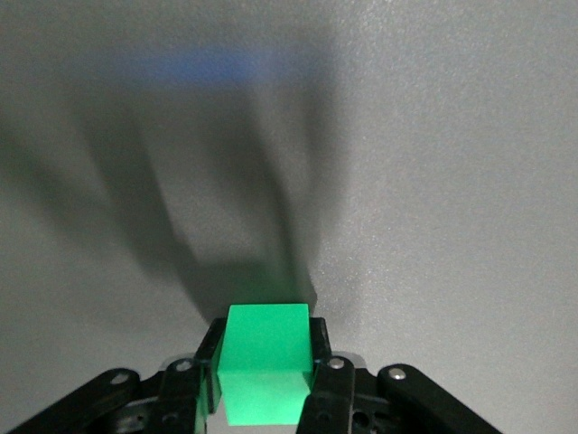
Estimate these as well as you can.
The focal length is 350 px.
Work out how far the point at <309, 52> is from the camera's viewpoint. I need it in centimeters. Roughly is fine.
approximately 11 cm
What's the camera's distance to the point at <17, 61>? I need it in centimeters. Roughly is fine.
approximately 10 cm
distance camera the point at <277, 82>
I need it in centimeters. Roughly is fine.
approximately 11 cm
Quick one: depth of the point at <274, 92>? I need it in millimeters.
approximately 112 mm
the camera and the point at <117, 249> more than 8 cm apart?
yes
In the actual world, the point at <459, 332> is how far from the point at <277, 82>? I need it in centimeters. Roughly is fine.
approximately 15 cm
